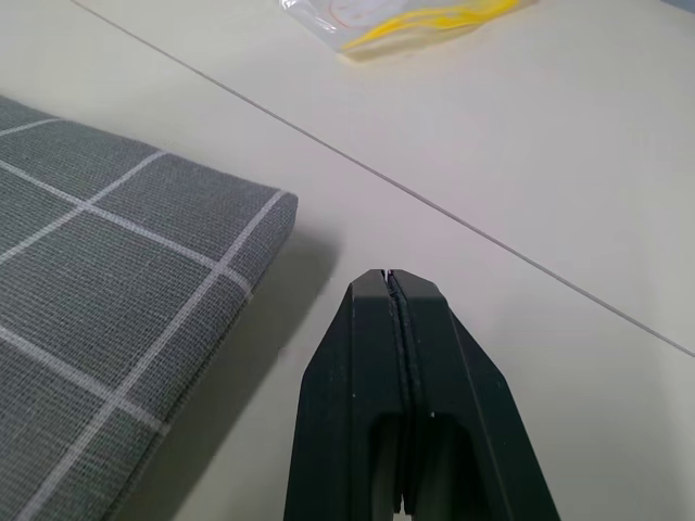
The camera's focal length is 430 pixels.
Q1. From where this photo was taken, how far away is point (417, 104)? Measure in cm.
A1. Approx. 22.7cm

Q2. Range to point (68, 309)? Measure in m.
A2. Approx. 0.097m

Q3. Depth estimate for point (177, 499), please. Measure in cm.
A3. Approx. 9.5cm

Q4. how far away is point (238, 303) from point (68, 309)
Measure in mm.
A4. Approx. 39mm

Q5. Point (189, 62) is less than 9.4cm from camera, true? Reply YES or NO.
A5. NO

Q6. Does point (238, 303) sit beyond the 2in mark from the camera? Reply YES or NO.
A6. YES

